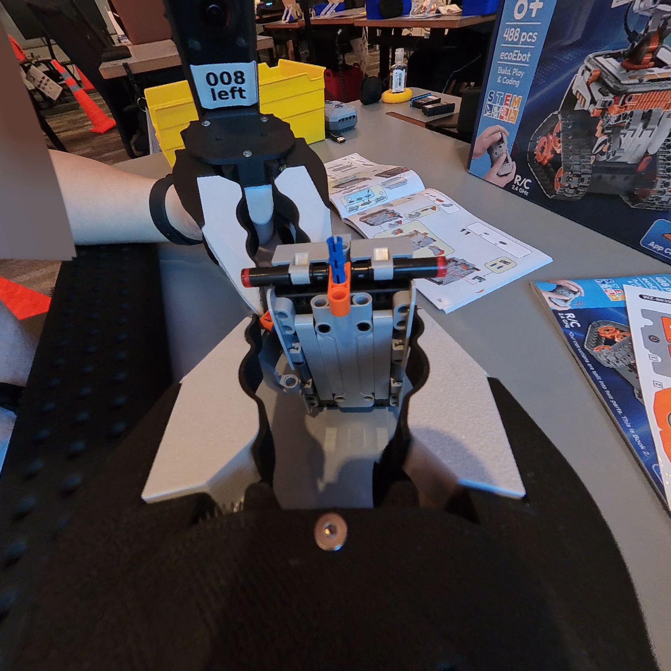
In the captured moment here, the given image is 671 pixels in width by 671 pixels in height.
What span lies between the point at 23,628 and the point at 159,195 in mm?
296

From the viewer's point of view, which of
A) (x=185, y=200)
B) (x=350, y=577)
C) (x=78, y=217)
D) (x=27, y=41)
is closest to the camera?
(x=350, y=577)

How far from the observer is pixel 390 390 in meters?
0.15

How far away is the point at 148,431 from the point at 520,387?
20.6cm

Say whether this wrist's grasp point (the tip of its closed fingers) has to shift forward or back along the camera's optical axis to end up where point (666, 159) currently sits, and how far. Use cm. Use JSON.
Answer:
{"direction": "forward", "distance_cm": 6.2}

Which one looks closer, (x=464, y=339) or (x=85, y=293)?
(x=464, y=339)

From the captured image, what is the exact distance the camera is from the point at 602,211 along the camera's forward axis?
0.27 meters

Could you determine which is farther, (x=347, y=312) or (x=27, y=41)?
(x=27, y=41)

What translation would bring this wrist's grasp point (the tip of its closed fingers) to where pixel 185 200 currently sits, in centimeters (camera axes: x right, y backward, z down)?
(-8.7, -1.4, -6.7)

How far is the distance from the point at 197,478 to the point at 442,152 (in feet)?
1.77

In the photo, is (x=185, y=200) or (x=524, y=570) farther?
(x=185, y=200)

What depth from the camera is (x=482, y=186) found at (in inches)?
14.35

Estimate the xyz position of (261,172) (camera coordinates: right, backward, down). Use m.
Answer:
(-0.051, -0.193, -0.112)

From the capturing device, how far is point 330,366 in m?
0.14

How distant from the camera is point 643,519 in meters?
0.14

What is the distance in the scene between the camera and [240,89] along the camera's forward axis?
18.7 centimetres

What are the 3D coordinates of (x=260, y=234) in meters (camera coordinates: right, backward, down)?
(-0.060, -0.226, -0.081)

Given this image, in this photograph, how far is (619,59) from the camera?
217mm

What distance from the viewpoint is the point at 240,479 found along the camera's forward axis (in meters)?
0.07

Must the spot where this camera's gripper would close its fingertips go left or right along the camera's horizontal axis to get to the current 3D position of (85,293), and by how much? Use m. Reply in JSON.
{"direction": "left", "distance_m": 0.240}

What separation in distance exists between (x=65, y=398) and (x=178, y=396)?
0.18 metres

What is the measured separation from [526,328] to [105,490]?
25.3 cm

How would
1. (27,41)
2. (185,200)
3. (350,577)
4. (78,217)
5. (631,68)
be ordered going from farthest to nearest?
(27,41) > (78,217) > (631,68) > (185,200) > (350,577)

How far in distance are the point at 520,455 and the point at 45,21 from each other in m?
2.40

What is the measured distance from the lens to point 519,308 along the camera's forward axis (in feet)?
0.75

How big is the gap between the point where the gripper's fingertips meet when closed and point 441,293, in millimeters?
138

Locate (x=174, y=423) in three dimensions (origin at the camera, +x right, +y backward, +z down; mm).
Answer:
(-43, -75, 23)
